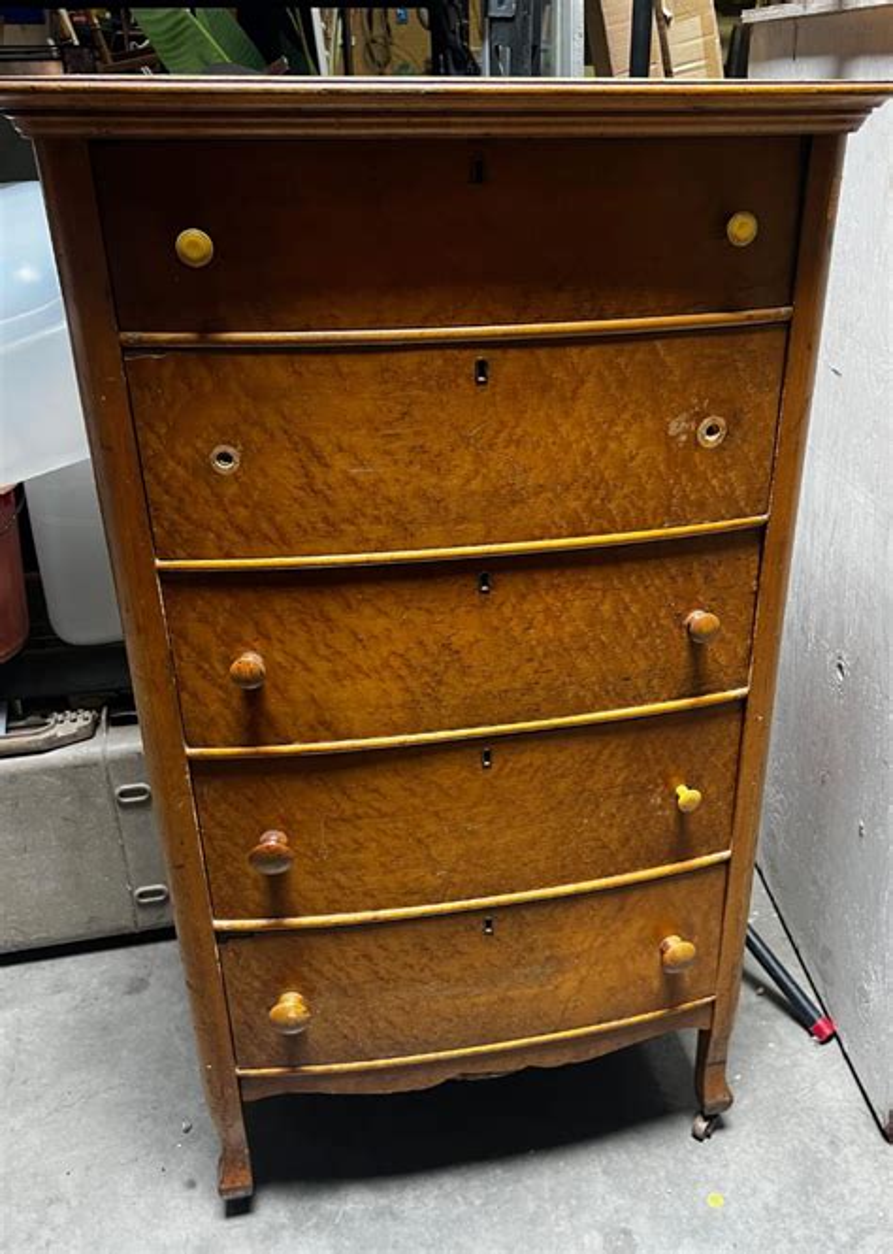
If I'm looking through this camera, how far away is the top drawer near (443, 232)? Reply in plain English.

Its depth is about 1.61 metres.

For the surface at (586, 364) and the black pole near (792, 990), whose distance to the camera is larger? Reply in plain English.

The black pole near (792, 990) is further away.

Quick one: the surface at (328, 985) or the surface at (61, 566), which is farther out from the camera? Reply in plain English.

The surface at (61, 566) is further away.

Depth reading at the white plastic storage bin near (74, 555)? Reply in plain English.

The depth is 2.52 metres.

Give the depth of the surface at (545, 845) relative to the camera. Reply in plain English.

Maybe 1.91 metres.

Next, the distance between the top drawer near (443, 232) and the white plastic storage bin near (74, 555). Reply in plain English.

1.11 metres

